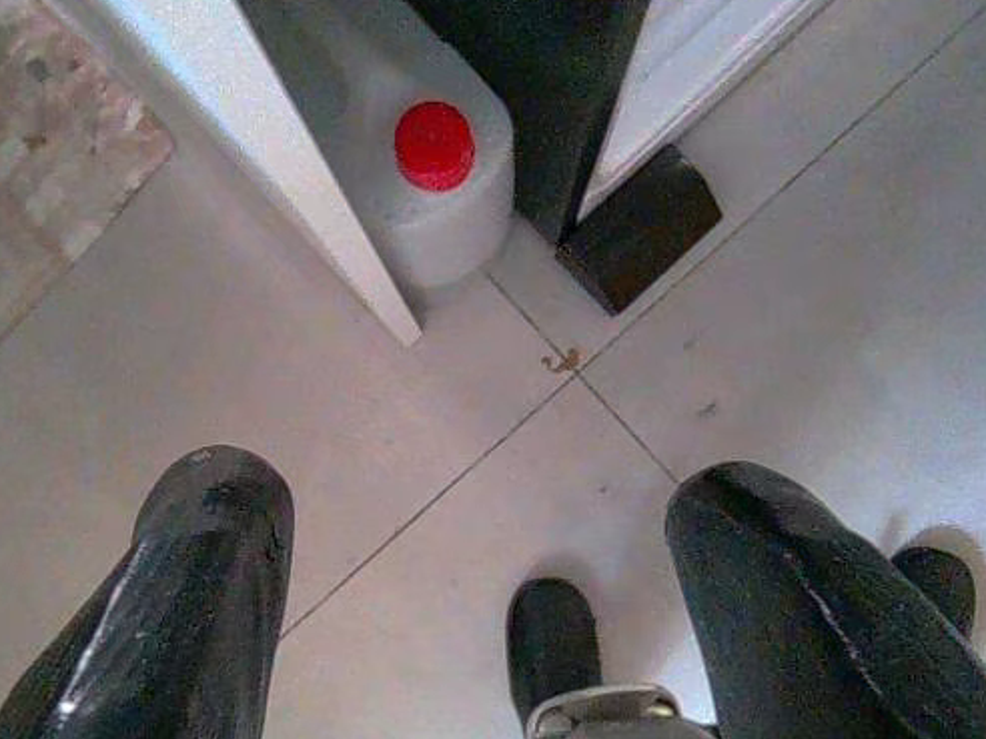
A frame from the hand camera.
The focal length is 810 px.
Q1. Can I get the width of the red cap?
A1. 0.044 m

